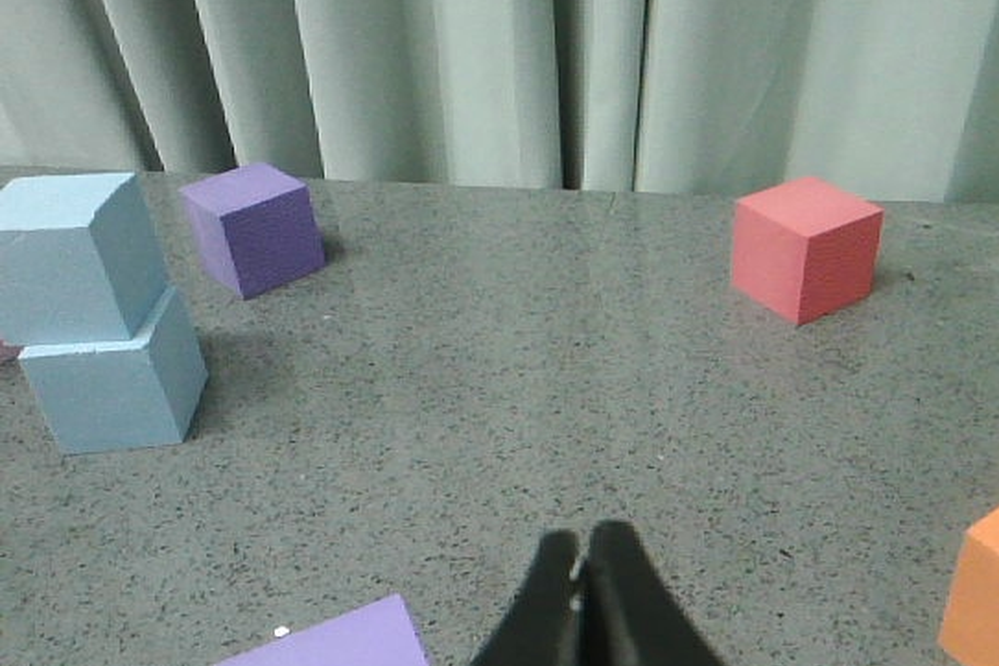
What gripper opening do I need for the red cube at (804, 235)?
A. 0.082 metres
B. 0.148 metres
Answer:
A.
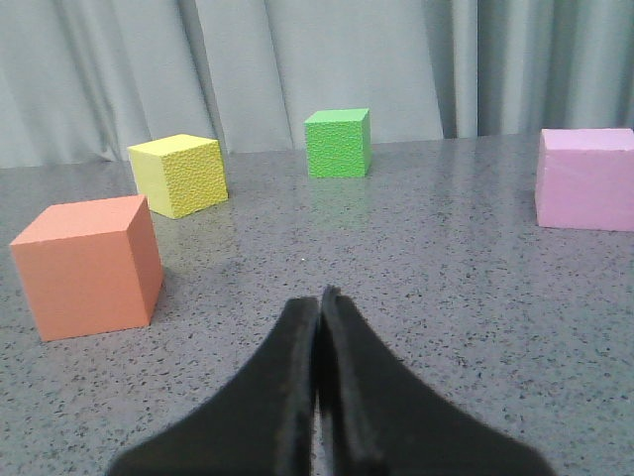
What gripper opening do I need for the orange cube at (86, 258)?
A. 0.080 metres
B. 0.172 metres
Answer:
A.
